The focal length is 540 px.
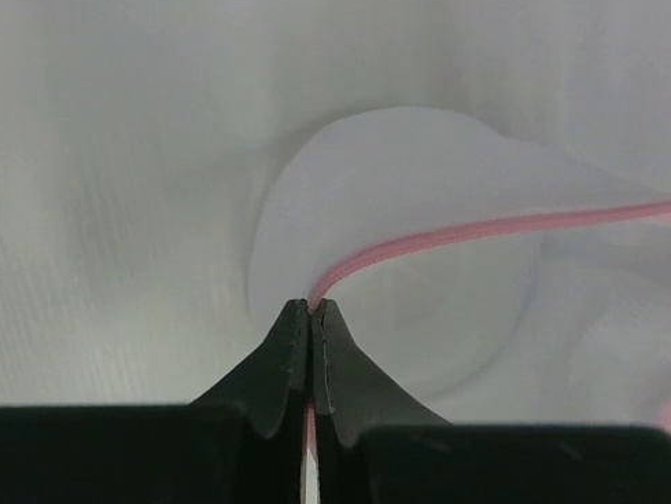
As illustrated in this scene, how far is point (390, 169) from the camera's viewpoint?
27.5 centimetres

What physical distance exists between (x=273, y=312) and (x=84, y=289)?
0.091 meters

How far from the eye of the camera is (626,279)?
35.1cm

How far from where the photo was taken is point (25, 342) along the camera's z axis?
23.1 cm

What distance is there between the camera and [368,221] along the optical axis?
27.0 centimetres

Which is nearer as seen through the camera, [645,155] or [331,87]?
[331,87]

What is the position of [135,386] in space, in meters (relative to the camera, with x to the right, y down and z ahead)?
(-0.097, 0.065, 0.255)

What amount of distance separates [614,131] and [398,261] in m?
0.186

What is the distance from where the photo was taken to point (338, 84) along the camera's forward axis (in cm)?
26.9

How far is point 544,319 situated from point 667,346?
0.123m

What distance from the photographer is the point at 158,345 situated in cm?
25.6

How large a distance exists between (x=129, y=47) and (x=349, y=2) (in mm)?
109

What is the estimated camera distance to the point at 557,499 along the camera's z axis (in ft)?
0.103

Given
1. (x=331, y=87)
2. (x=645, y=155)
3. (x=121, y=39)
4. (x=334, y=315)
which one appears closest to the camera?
(x=334, y=315)

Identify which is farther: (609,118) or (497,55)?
(609,118)

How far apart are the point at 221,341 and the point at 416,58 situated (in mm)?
179

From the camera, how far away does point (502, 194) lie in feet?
0.972

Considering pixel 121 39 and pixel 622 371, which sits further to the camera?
pixel 622 371

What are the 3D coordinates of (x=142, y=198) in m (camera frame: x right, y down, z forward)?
(-0.089, -0.025, 0.241)

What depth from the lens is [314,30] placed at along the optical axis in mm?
259

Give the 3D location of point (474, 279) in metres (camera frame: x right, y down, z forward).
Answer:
(0.075, 0.015, 0.297)

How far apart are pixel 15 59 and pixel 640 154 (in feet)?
1.211

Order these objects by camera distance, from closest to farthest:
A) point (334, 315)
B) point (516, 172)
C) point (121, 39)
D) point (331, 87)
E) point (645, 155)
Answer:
point (334, 315) → point (121, 39) → point (331, 87) → point (516, 172) → point (645, 155)
